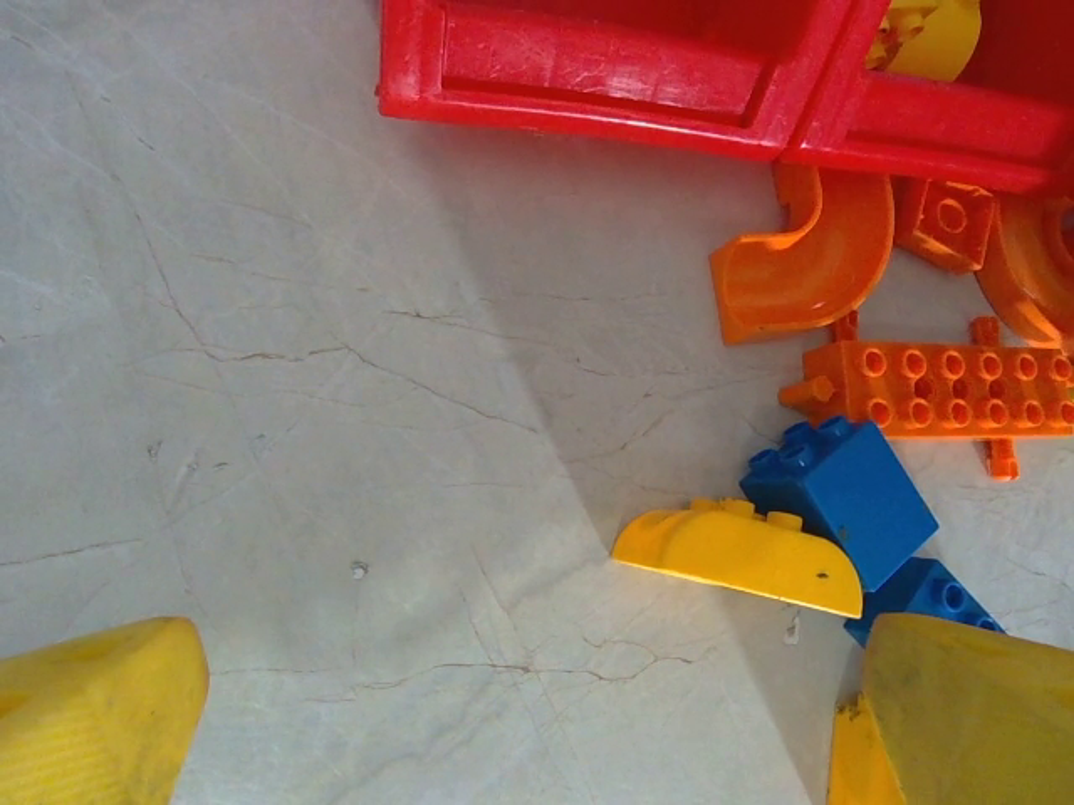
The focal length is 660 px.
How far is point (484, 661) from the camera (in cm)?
18.2
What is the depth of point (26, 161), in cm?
16.8
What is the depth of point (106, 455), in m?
0.163
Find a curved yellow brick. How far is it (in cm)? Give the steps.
Location: (739, 555)
Edge pixels: (632, 521), (856, 573)
Span in the image = sqrt((856 - 632)^2 + (573 - 521)^2) = 230 px
True span ≈ 6.3 cm
Depth = focal length * true span / span in the image = 660 * 6.3 / 230 = 18.1 cm
